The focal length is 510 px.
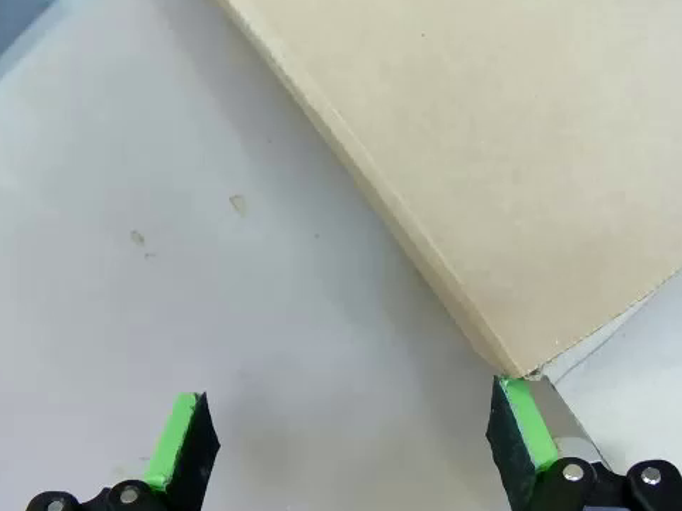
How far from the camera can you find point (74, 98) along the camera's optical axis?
0.28 m

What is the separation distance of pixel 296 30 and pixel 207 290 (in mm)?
148

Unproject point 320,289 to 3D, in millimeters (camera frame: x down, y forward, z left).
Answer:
(16, 244, 10)

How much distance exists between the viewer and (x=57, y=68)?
0.28m

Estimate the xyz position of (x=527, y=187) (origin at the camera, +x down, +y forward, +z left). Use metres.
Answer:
(-0.018, 0.126, -0.048)

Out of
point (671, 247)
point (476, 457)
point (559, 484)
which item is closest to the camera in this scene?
point (559, 484)

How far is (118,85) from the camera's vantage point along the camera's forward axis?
27.1 cm

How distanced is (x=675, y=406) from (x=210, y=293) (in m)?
0.25

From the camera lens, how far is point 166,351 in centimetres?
25.1

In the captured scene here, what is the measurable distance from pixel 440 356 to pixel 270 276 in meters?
0.09

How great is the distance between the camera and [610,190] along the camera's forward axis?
12.0cm

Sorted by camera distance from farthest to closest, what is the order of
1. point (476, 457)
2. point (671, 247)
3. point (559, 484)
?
1. point (476, 457)
2. point (671, 247)
3. point (559, 484)

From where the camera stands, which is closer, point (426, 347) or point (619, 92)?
point (619, 92)

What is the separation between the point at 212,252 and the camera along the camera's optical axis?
0.25 metres

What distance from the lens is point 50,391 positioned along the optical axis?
0.26 meters

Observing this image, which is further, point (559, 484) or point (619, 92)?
point (619, 92)

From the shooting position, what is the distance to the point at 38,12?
46.39 inches

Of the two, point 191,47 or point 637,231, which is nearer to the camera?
point 637,231

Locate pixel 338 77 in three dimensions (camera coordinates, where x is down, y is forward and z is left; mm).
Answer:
(-51, 140, 0)

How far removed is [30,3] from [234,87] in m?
1.38

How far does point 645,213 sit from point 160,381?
0.23 metres

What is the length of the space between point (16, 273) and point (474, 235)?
270mm

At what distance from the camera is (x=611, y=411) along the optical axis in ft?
0.73
